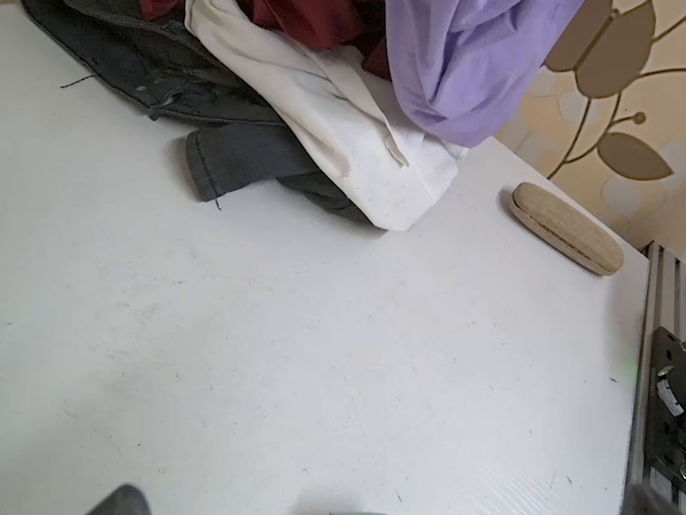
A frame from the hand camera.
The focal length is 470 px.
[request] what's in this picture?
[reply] A heap of fabric sits at the back of a scuffed white table, with a beige oblong case near the right edge and a wall behind.
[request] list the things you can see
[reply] pile of clothes, beige case, white table, patterned wallpaper, metal rail
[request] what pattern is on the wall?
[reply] It has brown leaves or petals on curling stems over a beige background.
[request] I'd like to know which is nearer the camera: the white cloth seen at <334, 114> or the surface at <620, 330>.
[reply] Of the two, the white cloth seen at <334, 114> and the surface at <620, 330>, the one nearest the camera is the white cloth seen at <334, 114>.
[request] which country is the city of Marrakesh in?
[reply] Marrakesh is in Morocco.
